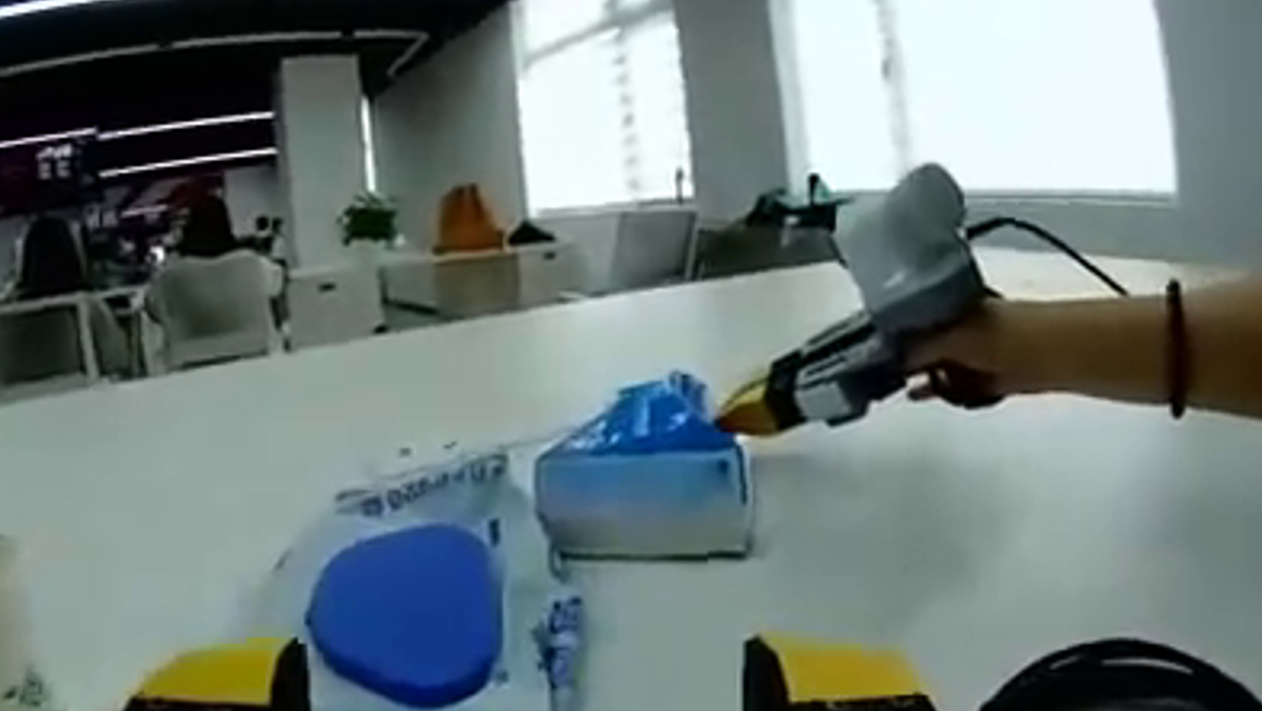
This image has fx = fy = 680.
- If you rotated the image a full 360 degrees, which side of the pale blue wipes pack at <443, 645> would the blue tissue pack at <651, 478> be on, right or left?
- Right
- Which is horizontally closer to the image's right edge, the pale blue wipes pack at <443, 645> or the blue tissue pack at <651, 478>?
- The blue tissue pack
